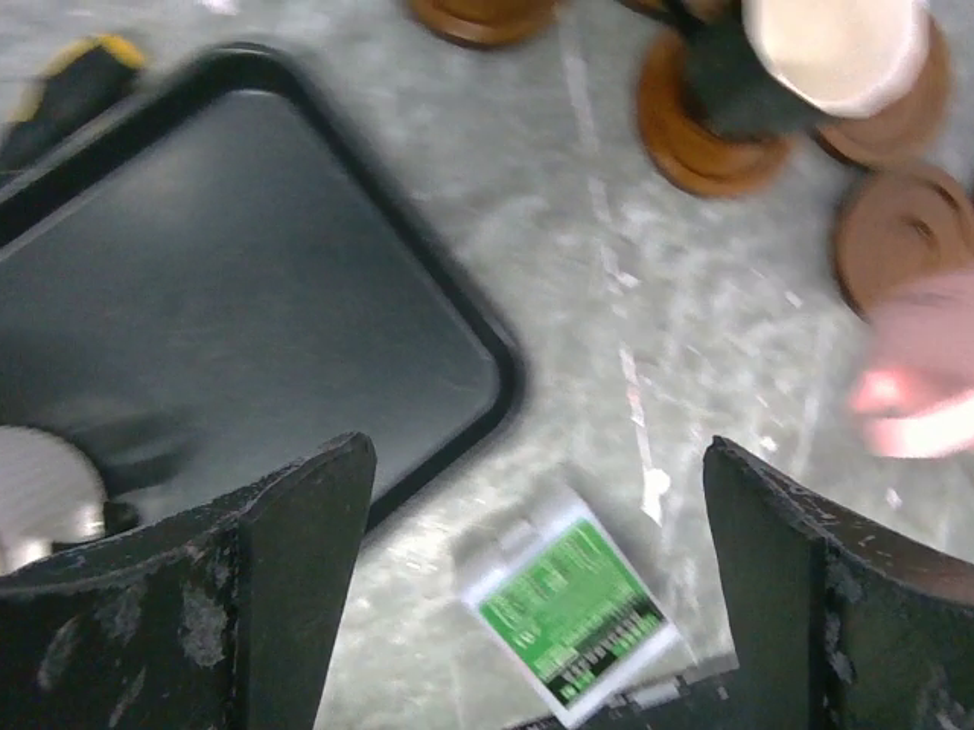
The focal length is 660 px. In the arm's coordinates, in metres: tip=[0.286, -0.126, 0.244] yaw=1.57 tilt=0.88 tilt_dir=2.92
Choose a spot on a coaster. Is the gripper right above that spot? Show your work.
Coaster: pixel (907, 228)
Going straight down, the gripper lands at: (450, 385)
Gap right in the picture ~ 0.295 m
Gap up in the picture ~ 0.102 m
Picture right, in the arm's axes = (cos(yaw), sin(yaw)) = (cos(1.57), sin(1.57)) = (0.001, 1.000)
Picture up, in the arm's axes = (-sin(yaw), cos(yaw)) = (-1.000, 0.001)
Move = gap right * picture right + gap up * picture up = 0.295 * (0.001, 1.000) + 0.102 * (-1.000, 0.001) = (-0.102, 0.295) m
New position = tip + move = (0.286, -0.126) + (-0.102, 0.295) = (0.184, 0.169) m
Distance to move = sqrt((-0.102)**2 + 0.295**2) = 0.312 m
Lined up (within 0.02 m)? 0.312 >= 0.02, so no
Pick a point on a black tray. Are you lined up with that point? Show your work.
Black tray: pixel (200, 307)
Going straight down, the gripper lands at: (450, 385)
Gap right in the picture ~ -0.130 m
Gap up in the picture ~ 0.042 m
Picture right, in the arm's axes = (cos(yaw), sin(yaw)) = (cos(1.57), sin(1.57)) = (0.001, 1.000)
Picture up, in the arm's axes = (-sin(yaw), cos(yaw)) = (-1.000, 0.001)
Move = gap right * picture right + gap up * picture up = -0.130 * (0.001, 1.000) + 0.042 * (-1.000, 0.001) = (-0.042, -0.130) m
New position = tip + move = (0.286, -0.126) + (-0.042, -0.130) = (0.244, -0.256) m
Distance to move = sqrt((-0.042)**2 + (-0.130)**2) = 0.137 m
Lined up (within 0.02 m)? 0.137 >= 0.02, so no
